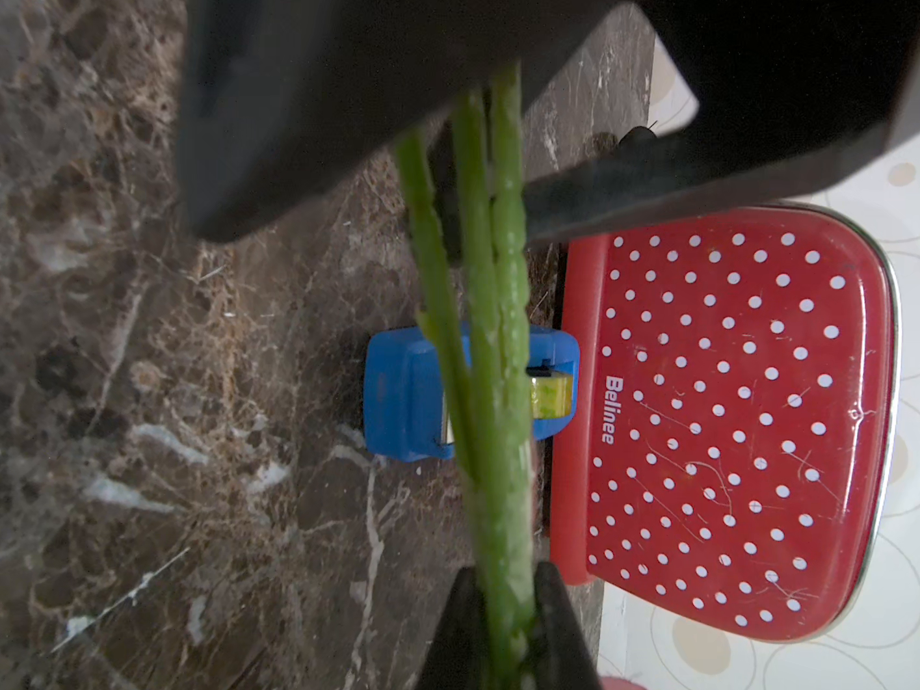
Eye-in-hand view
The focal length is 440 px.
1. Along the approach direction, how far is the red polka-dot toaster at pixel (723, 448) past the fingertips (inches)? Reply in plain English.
About 5.5 inches, forward only.
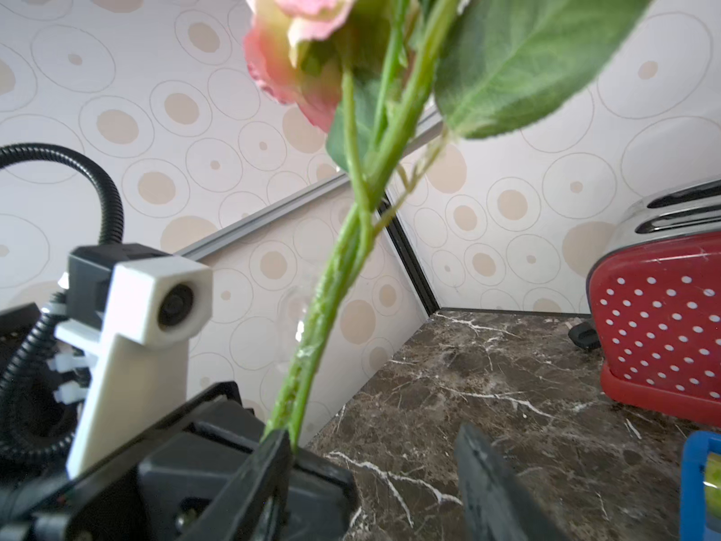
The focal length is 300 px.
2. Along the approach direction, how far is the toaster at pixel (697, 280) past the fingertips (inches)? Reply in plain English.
About 6.7 inches, forward only.
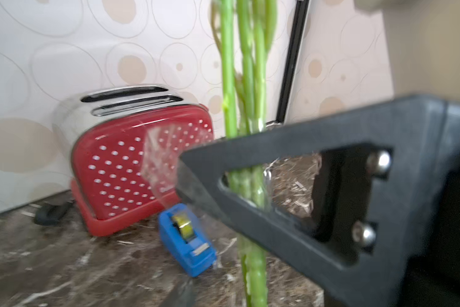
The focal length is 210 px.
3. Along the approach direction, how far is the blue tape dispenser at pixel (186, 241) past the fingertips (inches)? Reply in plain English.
About 7.9 inches, forward only.
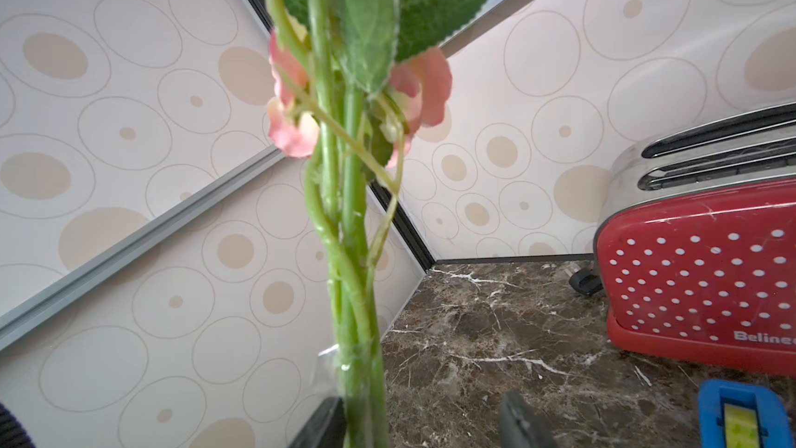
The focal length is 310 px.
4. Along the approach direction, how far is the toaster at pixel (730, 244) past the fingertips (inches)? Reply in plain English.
About 6.5 inches, forward only.
